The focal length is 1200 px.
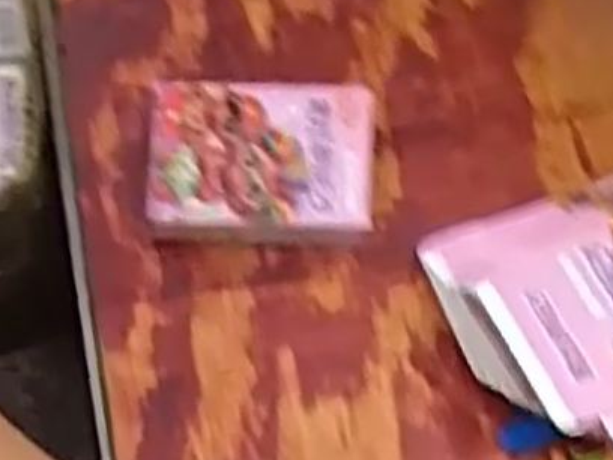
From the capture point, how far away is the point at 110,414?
0.491 metres

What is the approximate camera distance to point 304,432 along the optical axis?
0.497 meters

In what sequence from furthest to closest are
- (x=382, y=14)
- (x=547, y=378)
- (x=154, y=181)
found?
(x=382, y=14), (x=154, y=181), (x=547, y=378)

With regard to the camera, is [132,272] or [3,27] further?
[3,27]

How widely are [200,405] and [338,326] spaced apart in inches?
2.60

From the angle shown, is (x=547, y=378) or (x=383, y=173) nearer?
(x=547, y=378)

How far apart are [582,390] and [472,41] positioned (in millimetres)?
187

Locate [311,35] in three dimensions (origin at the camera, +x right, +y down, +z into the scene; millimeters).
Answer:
(2, -92, 558)

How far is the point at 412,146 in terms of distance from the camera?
1.795 ft

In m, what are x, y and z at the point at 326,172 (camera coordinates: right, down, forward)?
(0.008, -0.025, 0.509)

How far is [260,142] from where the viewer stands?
51.1 cm

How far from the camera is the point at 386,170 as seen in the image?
52.9cm

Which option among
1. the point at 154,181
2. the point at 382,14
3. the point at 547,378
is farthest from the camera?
the point at 382,14

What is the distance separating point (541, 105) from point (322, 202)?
0.402 feet

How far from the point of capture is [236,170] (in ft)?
1.650

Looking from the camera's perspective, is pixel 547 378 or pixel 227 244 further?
pixel 227 244

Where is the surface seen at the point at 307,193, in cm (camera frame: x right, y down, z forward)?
(0.0, -1.6, 50.3)

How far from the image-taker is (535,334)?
1.501ft

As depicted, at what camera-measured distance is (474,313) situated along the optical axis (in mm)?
482

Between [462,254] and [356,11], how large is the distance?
12.7 centimetres

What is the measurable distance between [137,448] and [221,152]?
0.128 meters

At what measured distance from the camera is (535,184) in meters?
0.543

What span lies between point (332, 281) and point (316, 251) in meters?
0.017
